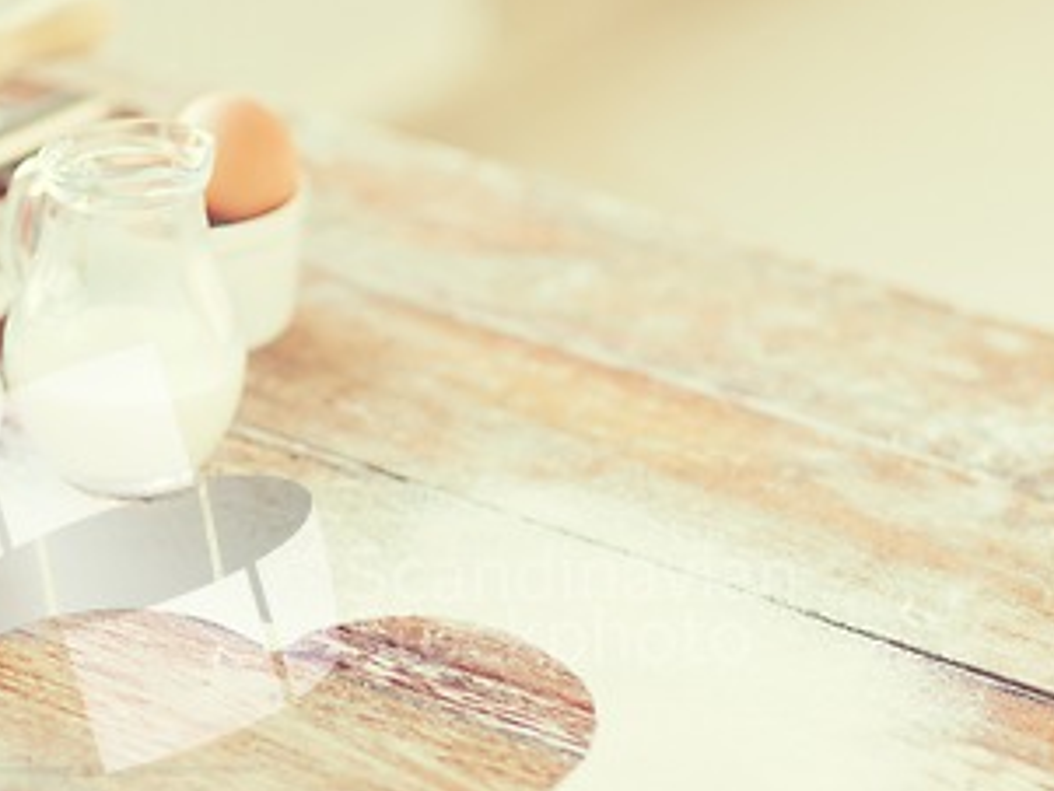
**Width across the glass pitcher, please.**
About 67 mm, judging by the image.

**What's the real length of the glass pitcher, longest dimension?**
113 mm or so.

